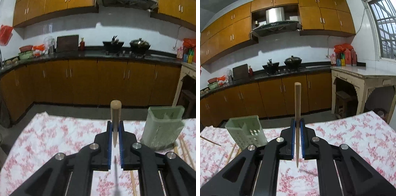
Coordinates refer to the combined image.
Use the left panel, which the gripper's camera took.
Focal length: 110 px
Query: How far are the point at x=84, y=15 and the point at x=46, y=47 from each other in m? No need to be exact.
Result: About 0.9 m
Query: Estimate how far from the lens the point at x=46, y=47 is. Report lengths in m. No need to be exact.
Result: About 1.8 m
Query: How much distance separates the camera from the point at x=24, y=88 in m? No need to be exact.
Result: About 1.5 m
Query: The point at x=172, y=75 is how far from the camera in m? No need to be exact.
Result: About 1.3 m
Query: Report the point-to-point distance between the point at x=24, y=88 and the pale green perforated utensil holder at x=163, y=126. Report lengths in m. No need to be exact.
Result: About 1.8 m
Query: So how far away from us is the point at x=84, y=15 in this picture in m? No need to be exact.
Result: About 1.5 m
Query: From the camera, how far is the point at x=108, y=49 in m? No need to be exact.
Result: About 1.5 m
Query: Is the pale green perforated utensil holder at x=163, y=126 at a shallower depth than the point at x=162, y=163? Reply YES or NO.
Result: NO
